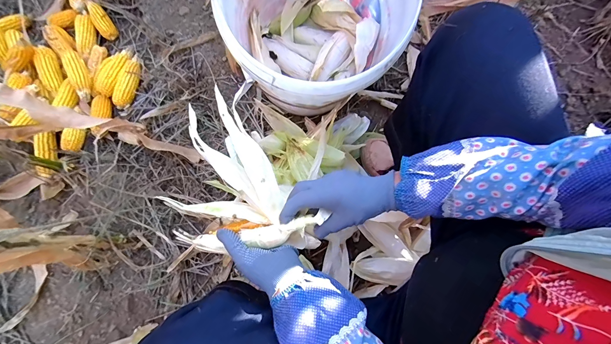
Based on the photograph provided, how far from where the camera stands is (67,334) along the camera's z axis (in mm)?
685

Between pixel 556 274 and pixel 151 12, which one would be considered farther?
pixel 151 12

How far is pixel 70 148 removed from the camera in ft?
2.566

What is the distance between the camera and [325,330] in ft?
1.001

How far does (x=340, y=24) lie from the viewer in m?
0.642

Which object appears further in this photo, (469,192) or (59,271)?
(59,271)

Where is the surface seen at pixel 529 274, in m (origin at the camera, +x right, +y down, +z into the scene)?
(0.177, 0.081, 0.224)

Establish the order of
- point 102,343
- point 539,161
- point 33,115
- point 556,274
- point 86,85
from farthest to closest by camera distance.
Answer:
point 86,85 → point 102,343 → point 33,115 → point 539,161 → point 556,274

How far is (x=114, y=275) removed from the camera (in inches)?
29.75

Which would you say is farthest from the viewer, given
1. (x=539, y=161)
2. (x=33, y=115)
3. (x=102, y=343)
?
(x=102, y=343)

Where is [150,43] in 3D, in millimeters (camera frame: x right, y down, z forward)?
(-468, -388, 854)

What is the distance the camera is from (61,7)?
91.0 cm

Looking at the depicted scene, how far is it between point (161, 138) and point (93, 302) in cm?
45.1

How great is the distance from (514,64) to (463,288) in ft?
0.861

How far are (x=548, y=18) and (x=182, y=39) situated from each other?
100.9cm

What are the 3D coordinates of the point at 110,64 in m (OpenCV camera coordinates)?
(-0.562, -0.309, 0.816)

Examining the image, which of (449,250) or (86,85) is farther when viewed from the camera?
(86,85)

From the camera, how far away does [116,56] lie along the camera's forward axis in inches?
32.74

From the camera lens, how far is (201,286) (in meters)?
0.730

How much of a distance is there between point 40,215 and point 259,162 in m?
0.795

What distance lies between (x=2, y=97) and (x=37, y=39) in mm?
574

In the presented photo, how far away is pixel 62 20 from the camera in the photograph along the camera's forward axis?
2.943ft

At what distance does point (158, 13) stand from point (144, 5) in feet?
0.189
